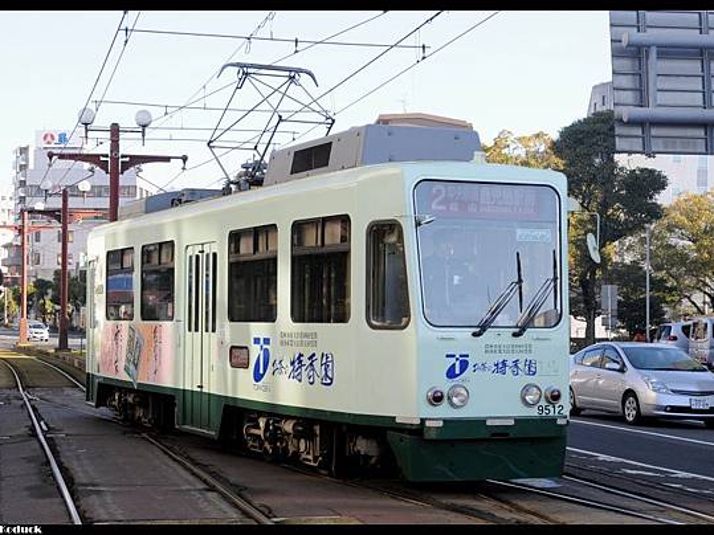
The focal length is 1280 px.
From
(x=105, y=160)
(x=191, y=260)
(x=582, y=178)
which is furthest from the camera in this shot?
(x=582, y=178)

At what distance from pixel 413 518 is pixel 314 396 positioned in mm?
2329

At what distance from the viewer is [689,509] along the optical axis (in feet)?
36.9

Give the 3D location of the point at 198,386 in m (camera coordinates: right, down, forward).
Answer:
(-1.89, 1.41, 15.15)

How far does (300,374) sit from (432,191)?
2401 millimetres

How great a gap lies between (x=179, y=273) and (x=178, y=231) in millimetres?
572

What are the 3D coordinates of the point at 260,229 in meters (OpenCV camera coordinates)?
(-1.02, -0.40, 13.48)

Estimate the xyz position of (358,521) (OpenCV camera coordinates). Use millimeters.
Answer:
(10, 1990, 10024)

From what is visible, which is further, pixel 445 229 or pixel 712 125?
pixel 712 125

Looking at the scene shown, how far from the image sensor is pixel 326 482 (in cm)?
1233

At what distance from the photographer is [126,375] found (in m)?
18.2

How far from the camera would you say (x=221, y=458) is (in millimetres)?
14671

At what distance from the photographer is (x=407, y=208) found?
1125 cm

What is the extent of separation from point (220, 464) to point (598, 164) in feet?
144

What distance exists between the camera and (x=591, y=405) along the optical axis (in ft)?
73.4

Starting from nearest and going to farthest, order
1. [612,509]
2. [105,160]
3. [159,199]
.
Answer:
[612,509] < [159,199] < [105,160]

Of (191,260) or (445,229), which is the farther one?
(191,260)

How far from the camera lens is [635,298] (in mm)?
62589

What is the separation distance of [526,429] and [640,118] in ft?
33.4

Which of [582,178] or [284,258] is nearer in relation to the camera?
[284,258]

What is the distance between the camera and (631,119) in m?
20.4

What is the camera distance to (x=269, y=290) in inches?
519

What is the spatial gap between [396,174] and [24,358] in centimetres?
3690
